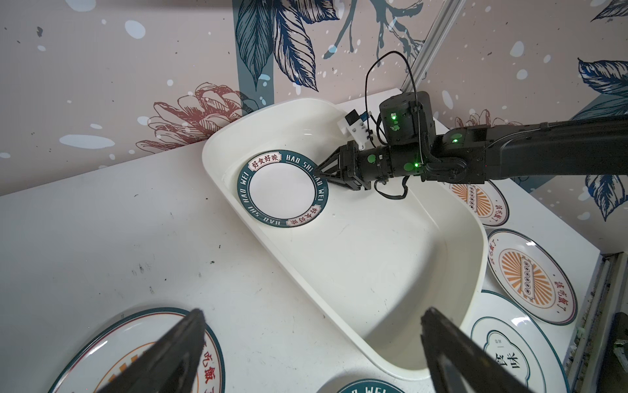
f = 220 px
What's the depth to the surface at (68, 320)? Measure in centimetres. Approximately 28.1 cm.
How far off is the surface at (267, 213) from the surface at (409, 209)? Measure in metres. Approximately 0.300 m.
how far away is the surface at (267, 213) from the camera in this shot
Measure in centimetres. Approximately 40.4 cm.
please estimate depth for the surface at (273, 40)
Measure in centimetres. Approximately 45.8 cm.
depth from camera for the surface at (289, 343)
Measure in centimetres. Approximately 31.3 cm.
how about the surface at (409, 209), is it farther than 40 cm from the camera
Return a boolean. True
